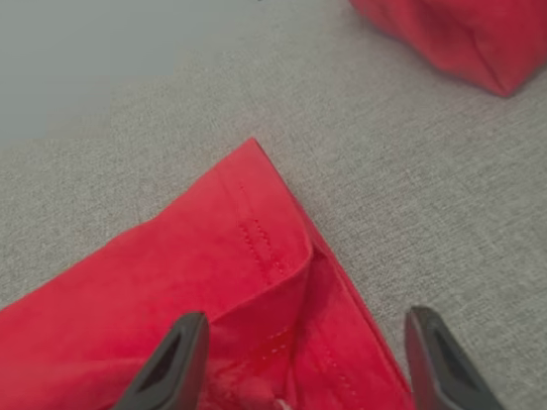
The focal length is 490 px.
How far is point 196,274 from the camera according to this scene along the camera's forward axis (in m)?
0.15

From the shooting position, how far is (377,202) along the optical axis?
0.577 ft

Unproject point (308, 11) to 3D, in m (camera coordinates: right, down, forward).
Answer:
(0.021, -0.112, 0.304)

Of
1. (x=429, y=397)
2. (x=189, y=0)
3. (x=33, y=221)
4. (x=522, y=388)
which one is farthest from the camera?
(x=189, y=0)

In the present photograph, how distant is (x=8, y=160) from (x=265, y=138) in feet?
0.68

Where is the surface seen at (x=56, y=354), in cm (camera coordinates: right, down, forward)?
(-7.1, 4.9, 15.8)

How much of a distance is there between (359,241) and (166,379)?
0.10 metres

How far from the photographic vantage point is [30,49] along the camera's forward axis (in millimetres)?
638

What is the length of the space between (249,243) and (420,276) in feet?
0.18

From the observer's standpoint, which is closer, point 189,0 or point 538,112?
point 538,112

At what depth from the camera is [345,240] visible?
0.555 ft

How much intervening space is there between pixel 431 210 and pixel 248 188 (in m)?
0.06

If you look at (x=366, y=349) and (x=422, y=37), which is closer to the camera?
(x=366, y=349)

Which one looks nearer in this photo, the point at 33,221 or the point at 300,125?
the point at 300,125

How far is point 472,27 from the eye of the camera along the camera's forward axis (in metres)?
0.19

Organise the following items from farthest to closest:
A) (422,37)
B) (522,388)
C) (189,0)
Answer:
1. (189,0)
2. (422,37)
3. (522,388)

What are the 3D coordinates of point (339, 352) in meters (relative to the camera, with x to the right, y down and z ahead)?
(0.018, 0.040, 0.128)

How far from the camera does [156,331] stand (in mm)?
147

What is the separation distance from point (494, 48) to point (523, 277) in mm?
92

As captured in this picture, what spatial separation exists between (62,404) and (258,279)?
0.07 m

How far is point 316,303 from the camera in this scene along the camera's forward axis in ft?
0.46

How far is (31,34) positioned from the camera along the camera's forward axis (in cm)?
62.9

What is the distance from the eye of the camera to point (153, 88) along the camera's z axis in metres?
0.32
